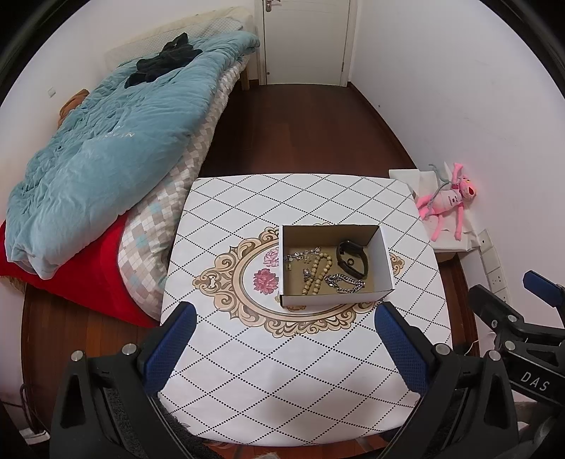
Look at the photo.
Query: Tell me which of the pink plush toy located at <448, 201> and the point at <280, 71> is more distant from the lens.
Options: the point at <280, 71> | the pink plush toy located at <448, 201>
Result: the point at <280, 71>
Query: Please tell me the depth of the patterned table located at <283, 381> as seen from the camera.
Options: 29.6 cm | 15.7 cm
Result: 29.6 cm
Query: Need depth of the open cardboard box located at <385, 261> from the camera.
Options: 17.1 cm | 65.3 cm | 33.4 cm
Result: 33.4 cm
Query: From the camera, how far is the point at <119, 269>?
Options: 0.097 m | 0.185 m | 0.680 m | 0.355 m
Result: 0.355 m
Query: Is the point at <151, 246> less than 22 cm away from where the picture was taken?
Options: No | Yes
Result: No
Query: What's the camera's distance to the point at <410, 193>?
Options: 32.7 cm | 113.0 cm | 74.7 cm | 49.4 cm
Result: 49.4 cm
